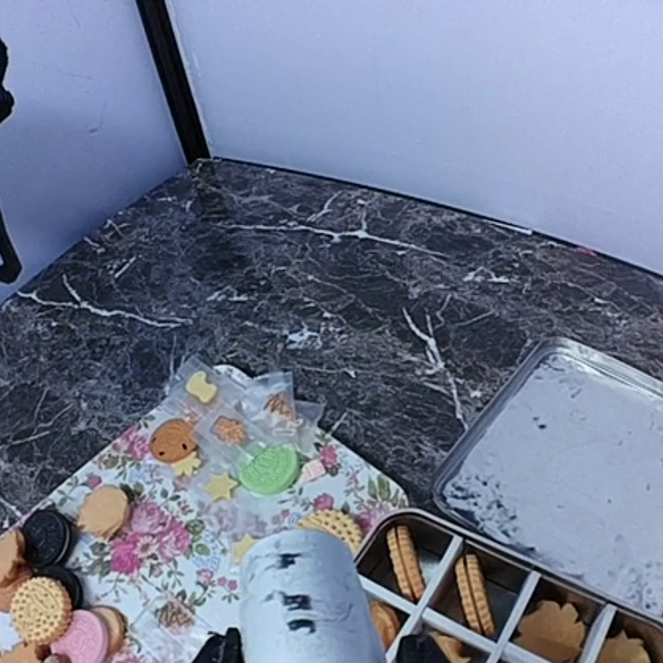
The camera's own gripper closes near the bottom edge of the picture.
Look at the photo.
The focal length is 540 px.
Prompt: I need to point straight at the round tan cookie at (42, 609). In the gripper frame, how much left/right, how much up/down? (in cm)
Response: The in-plane displacement from the gripper axis to the round tan cookie at (42, 609) amounts to 18.2 cm left and 17.8 cm down.

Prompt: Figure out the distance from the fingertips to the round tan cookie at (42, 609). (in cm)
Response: Around 29.3 cm to the round tan cookie at (42, 609).

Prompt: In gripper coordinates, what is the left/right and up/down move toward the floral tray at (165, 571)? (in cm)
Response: Aligning the claw with the floral tray at (165, 571) in gripper coordinates takes 10.3 cm left and 17.3 cm down.

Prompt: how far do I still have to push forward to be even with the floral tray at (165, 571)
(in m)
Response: Approximately 0.189 m.

